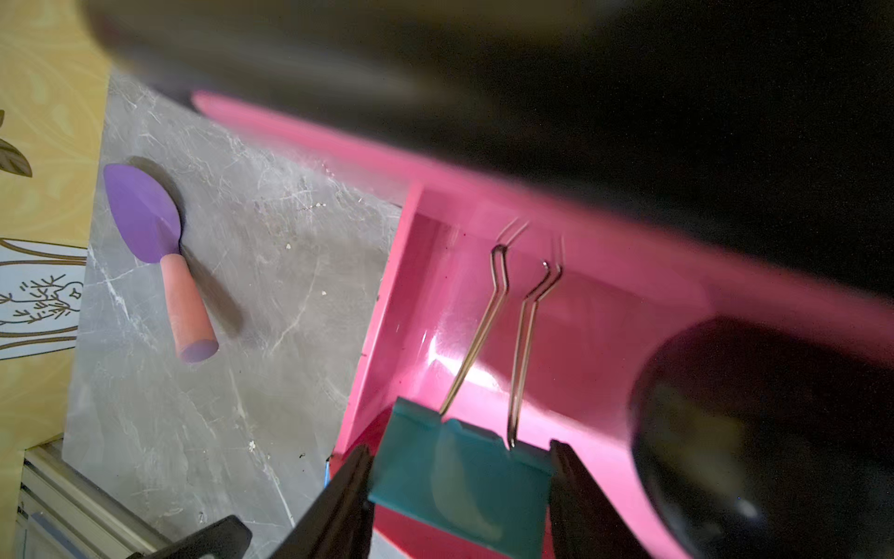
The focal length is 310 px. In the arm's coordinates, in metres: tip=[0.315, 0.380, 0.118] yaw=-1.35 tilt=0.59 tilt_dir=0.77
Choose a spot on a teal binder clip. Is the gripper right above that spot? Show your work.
Teal binder clip: at (455, 459)
Going straight down, the gripper lands at: (457, 459)
Offset right in the image ~ 0.002 m
Offset up in the image ~ 0.006 m
Image right, in the arm's axes = (cos(yaw), sin(yaw)) = (cos(-1.35), sin(-1.35)) = (0.219, -0.976)
Image up, in the arm's axes = (-sin(yaw), cos(yaw)) = (0.976, 0.219)
Move = offset right * image right + offset up * image up = 0.002 * (0.219, -0.976) + 0.006 * (0.976, 0.219) = (0.006, -0.001) m
Target = tip + move = (0.315, 0.380) + (0.006, -0.001) = (0.321, 0.379) m
Distance to move = sqrt(0.006**2 + (-0.001)**2) = 0.006 m
Lined up (within 0.02 m)? 0.006 < 0.02, so yes
